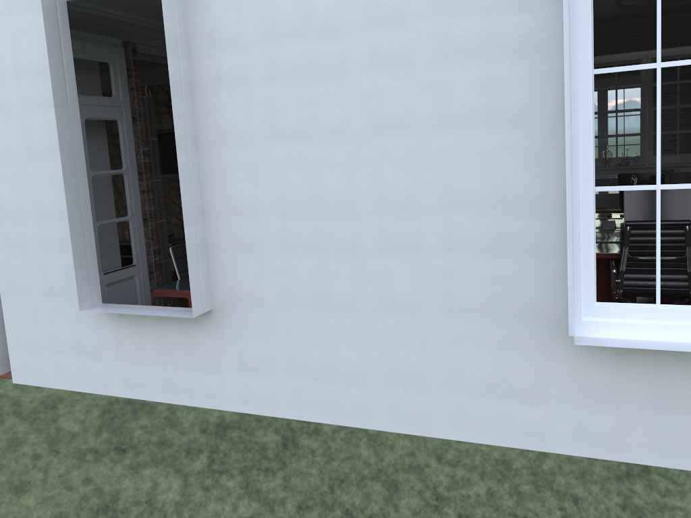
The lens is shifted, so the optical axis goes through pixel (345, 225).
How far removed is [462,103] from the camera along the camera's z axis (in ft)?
10.2

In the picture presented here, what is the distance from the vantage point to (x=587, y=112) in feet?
9.16

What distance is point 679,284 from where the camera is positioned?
4367 mm

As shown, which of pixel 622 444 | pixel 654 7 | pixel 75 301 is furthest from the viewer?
pixel 654 7

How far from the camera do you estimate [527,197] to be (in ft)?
10.1

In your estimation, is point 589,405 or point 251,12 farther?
point 251,12

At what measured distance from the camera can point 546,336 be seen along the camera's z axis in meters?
3.13

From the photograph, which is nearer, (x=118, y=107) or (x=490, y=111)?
(x=490, y=111)

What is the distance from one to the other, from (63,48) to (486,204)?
2969 millimetres

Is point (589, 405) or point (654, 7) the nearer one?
point (589, 405)

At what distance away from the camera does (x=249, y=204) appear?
146 inches

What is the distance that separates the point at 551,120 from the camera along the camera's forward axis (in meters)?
2.97

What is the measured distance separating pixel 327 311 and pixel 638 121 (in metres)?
6.29

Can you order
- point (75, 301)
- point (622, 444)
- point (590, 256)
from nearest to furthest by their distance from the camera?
point (590, 256)
point (622, 444)
point (75, 301)

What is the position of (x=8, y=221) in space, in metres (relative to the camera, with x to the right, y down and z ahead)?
(-2.56, -0.03, 4.54)

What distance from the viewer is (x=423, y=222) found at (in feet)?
10.8

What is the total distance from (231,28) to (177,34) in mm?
341

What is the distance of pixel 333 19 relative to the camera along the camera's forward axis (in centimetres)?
333

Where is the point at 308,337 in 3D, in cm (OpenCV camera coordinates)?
(-23, 69, 368)

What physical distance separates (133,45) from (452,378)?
4234mm

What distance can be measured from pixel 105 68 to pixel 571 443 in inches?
302

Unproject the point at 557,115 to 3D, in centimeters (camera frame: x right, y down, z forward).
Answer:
(105, -54, 296)

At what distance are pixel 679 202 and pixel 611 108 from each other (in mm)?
3766
